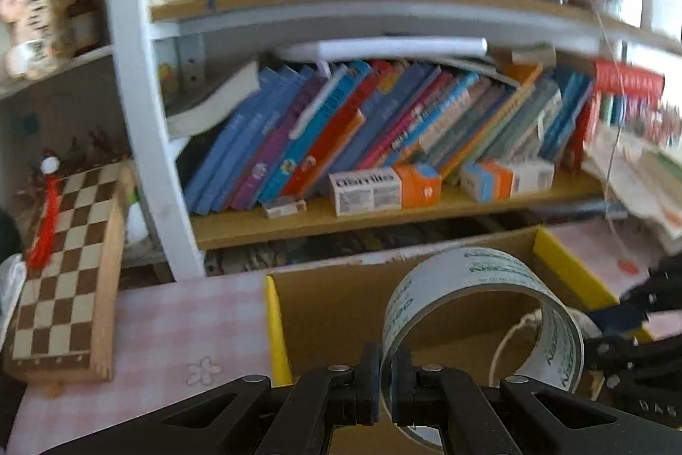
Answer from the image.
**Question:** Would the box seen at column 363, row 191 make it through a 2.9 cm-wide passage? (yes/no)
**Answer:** No.

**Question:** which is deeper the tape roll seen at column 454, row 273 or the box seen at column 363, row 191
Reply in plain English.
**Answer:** For the tape roll seen at column 454, row 273 versus the box seen at column 363, row 191, the deeper object is the box.

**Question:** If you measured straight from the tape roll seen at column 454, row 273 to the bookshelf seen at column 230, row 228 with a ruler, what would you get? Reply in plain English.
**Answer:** The segment joining the tape roll seen at column 454, row 273 and the bookshelf seen at column 230, row 228 has a length of 0.43 m.

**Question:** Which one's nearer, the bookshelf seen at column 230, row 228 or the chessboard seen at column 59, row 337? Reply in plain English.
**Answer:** Of the bookshelf seen at column 230, row 228 and the chessboard seen at column 59, row 337, the one in front from the camera's view is the chessboard.

